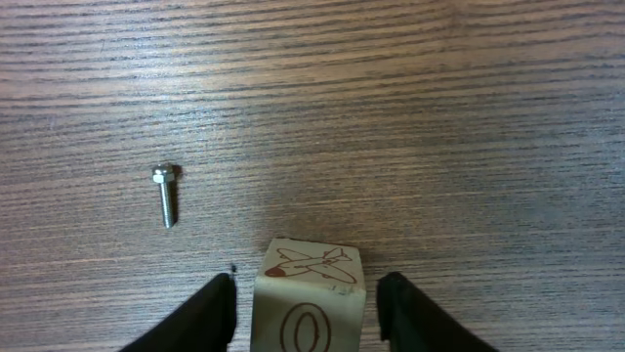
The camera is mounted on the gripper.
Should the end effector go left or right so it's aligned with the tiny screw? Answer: Left.
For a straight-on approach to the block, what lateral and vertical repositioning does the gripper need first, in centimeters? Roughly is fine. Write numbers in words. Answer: Left zero centimetres, up one centimetre.
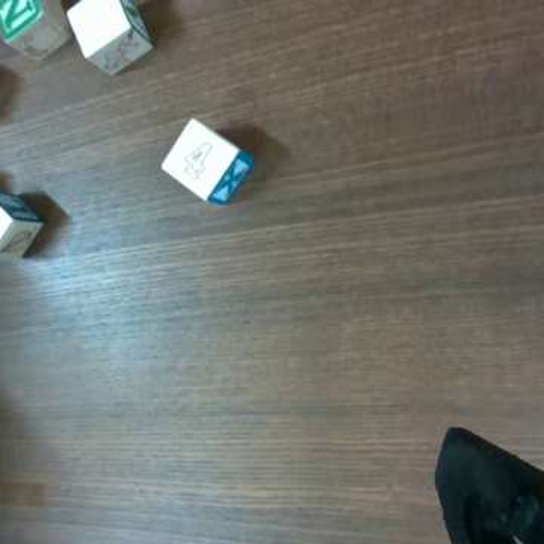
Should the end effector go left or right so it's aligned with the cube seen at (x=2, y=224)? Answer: Left.
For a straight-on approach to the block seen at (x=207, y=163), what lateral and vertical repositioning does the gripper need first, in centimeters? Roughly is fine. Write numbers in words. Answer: Right zero centimetres, up two centimetres.
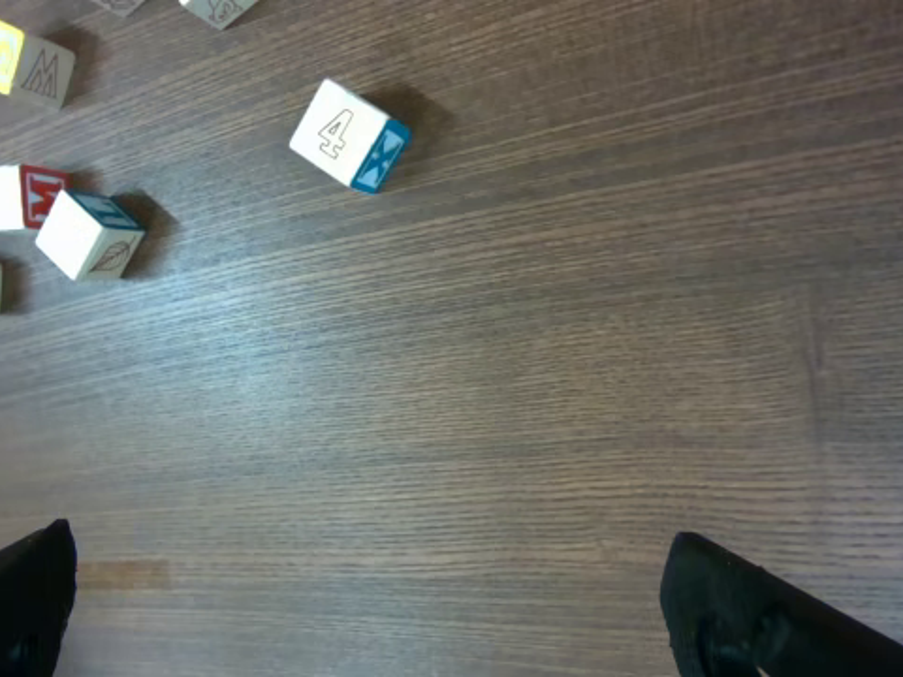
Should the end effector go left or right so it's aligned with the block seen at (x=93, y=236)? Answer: Left.
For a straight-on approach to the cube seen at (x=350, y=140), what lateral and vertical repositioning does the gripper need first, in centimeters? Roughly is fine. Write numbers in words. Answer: Left one centimetre, up four centimetres.
